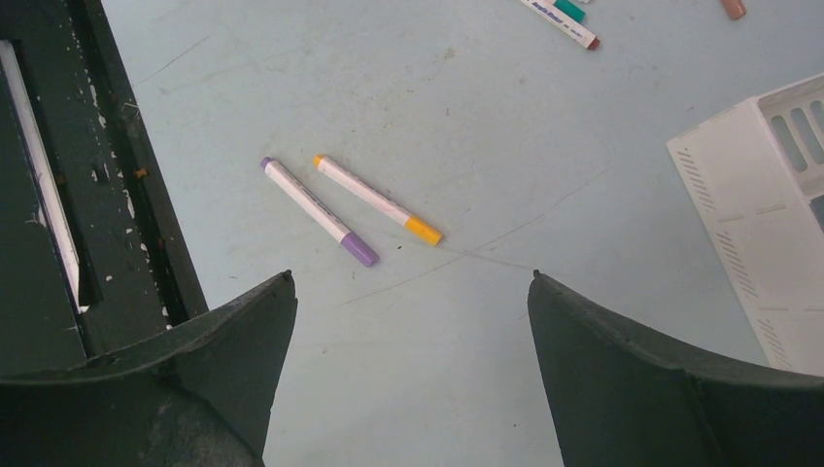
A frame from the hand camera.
The marker near column 279, row 174 is at a depth of 33.8 cm.
The marker near column 279, row 174 is positioned to the gripper's left.
